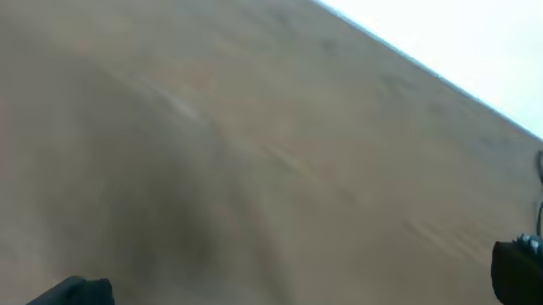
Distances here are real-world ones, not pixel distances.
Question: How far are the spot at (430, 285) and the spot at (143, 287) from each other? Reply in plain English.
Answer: Somewhere around 12.0 inches.

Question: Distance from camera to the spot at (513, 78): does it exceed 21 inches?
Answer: yes

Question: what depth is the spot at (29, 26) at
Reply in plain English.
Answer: Somewhere near 15.0 inches.

